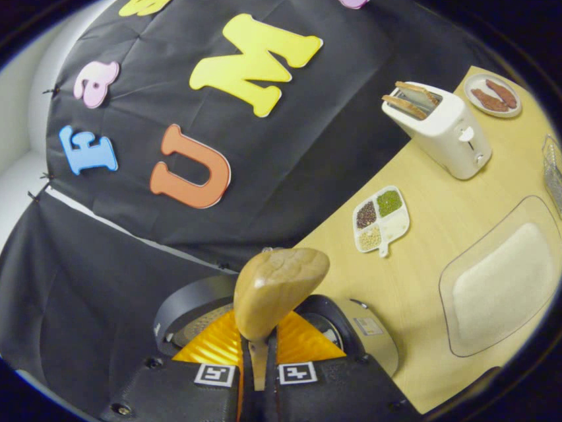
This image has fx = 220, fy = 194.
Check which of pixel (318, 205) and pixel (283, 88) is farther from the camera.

Pixel (318, 205)

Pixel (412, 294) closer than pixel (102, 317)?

Yes

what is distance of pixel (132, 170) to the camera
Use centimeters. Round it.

70 centimeters

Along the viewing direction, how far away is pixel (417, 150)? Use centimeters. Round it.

49 centimeters

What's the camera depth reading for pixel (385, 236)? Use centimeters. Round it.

48 centimeters

